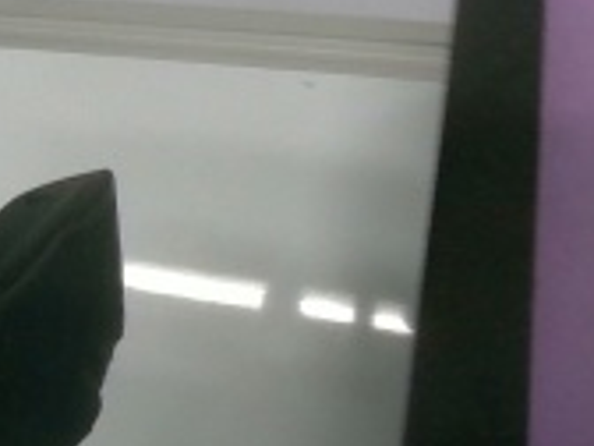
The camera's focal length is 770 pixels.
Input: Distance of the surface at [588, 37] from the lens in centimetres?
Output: The surface at [588, 37] has a depth from the camera of 12.1 cm.
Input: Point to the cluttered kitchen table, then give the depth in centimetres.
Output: I don't see a cluttered kitchen table.
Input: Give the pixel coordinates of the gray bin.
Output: The camera can't see the gray bin from here.
